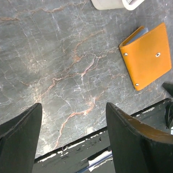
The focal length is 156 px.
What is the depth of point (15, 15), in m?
0.177
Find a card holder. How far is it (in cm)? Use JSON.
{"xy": [147, 55], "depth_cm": 27.7}
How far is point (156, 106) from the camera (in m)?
0.380
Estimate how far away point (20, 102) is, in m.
0.200
